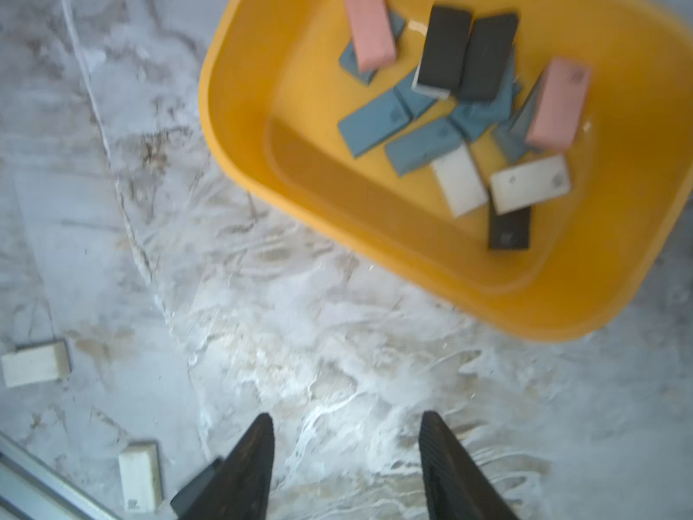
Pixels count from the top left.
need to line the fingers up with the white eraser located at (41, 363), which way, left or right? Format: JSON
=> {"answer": "left"}
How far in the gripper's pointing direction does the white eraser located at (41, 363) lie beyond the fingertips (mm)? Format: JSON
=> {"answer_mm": 103}
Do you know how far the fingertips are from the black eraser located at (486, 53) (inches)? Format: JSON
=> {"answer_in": 7.9}
